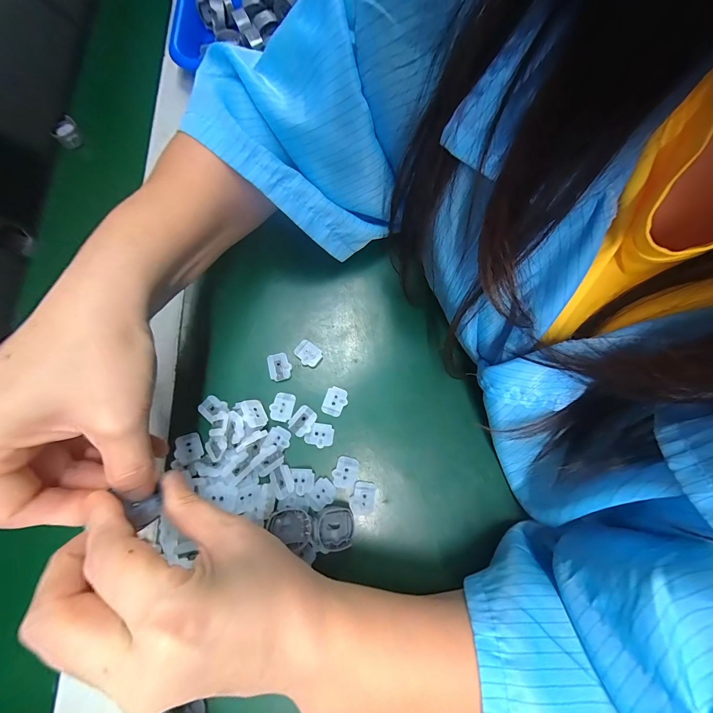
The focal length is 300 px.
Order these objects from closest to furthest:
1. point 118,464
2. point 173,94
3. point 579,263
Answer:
1. point 118,464
2. point 579,263
3. point 173,94

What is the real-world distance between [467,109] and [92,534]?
238 millimetres

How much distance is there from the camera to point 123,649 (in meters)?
0.106

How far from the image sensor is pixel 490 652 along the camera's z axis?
0.145 metres

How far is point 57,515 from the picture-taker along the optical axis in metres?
0.137

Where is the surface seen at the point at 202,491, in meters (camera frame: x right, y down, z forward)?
(-0.103, 0.090, 0.200)

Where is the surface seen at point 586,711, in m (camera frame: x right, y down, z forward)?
(0.103, 0.160, 0.135)

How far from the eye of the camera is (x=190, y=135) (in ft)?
0.608

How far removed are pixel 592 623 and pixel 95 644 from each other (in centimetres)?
21.1

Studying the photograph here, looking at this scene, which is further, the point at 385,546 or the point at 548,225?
the point at 385,546

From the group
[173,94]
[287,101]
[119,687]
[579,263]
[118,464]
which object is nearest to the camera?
[119,687]

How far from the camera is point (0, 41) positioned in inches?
27.92

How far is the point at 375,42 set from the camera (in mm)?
159

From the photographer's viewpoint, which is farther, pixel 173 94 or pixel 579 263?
pixel 173 94

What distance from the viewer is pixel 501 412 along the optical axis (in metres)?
0.195

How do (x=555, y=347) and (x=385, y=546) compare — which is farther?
(x=385, y=546)

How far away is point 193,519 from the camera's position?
154mm

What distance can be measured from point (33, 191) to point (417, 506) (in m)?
1.187

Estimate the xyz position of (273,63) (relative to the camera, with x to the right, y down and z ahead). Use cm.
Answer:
(-5.7, -20.0, 20.4)

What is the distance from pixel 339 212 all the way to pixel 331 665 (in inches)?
10.24

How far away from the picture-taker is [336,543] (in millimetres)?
202

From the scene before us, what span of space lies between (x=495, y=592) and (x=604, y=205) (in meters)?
0.209

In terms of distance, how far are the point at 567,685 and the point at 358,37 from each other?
1.116ft
